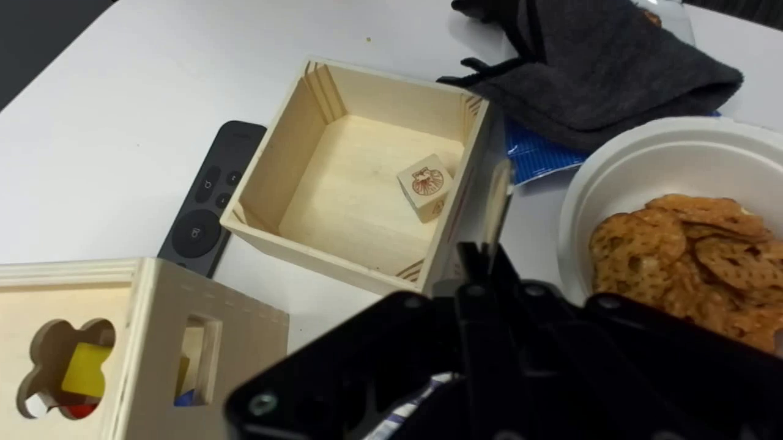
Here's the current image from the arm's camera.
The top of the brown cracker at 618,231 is 1.4 inches above the table.
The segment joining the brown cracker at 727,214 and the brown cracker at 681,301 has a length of 2.4 inches.
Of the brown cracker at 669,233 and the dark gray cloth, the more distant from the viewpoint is the dark gray cloth.
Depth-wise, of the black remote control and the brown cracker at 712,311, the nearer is the brown cracker.
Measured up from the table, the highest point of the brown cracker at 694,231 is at 1.4 inches.
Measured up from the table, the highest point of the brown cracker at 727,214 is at 1.5 inches.
